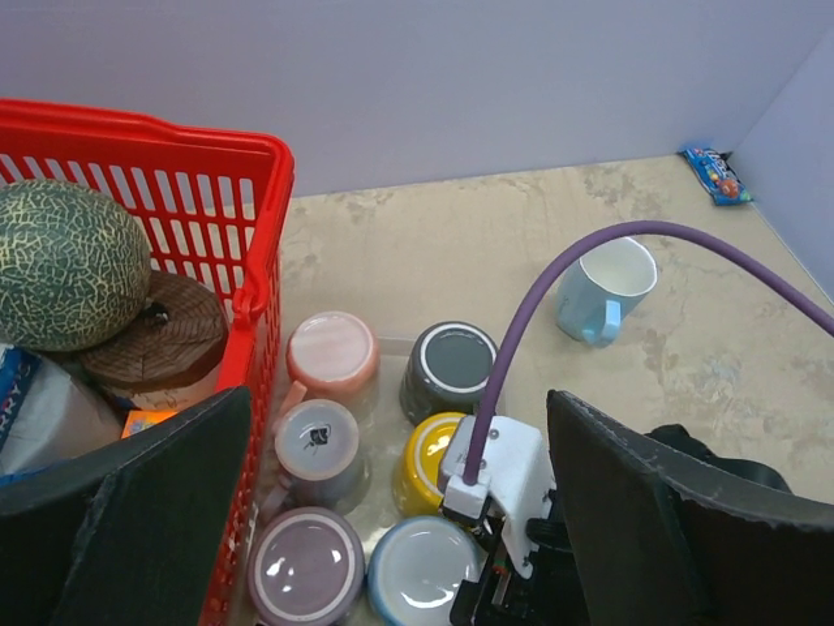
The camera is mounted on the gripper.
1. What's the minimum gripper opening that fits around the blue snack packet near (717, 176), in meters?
0.050m
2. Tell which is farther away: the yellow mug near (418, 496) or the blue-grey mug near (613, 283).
the blue-grey mug
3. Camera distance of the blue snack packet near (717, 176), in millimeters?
756mm
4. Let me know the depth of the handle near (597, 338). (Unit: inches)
19.9in
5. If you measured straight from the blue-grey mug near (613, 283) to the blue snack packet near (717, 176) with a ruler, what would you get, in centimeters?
36.1cm
